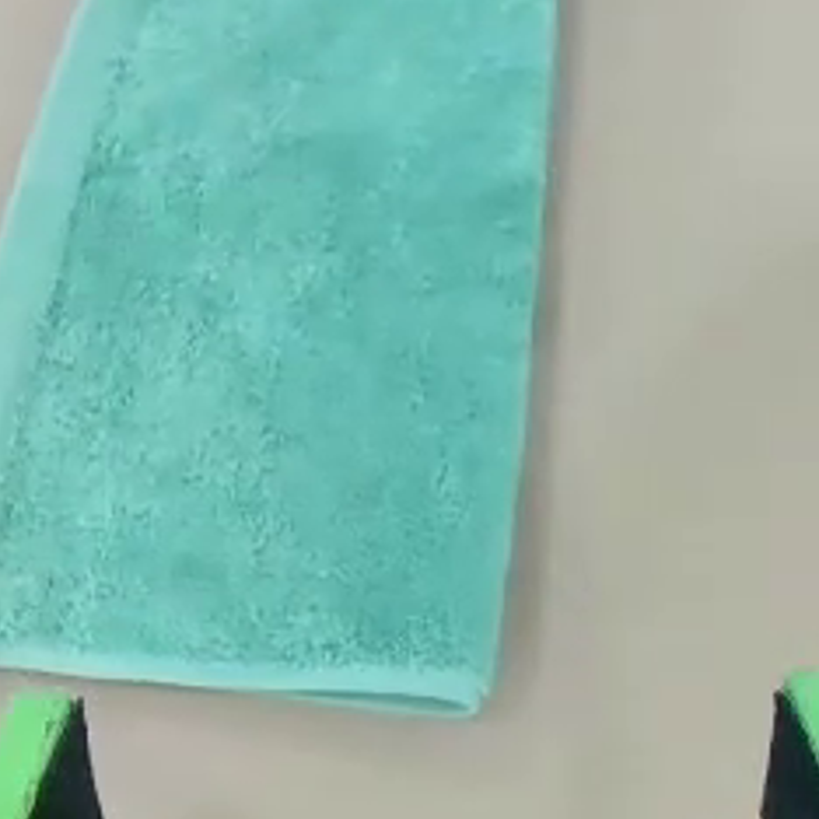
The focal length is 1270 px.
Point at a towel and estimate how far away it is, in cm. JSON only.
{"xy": [236, 453], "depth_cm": 38.3}
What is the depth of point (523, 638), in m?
0.36
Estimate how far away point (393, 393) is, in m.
0.39
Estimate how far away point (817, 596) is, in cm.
36.2
